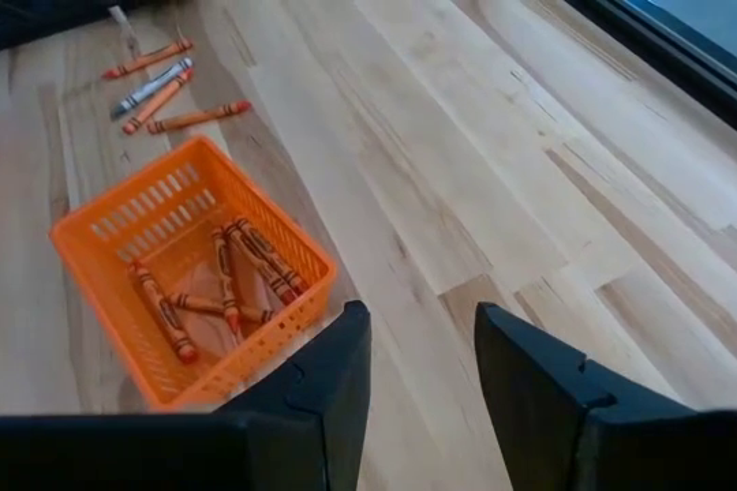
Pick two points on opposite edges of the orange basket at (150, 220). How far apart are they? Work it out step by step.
Actual size ≈ 11.3 cm
Edge pixels: (106, 331), (290, 218)
Size in the image = √((290 − 106)² + (331 − 218)²) = 216 px
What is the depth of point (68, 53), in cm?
45.9
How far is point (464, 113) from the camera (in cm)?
37.3
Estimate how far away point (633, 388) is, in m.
0.065
